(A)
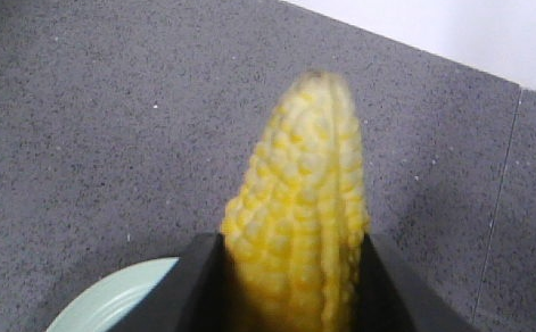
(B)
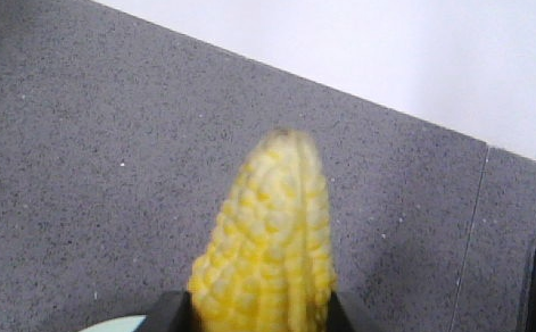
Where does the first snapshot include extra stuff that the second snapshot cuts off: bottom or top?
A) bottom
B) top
A) bottom

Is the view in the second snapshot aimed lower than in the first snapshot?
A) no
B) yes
A) no

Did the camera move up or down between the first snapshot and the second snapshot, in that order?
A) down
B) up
B) up

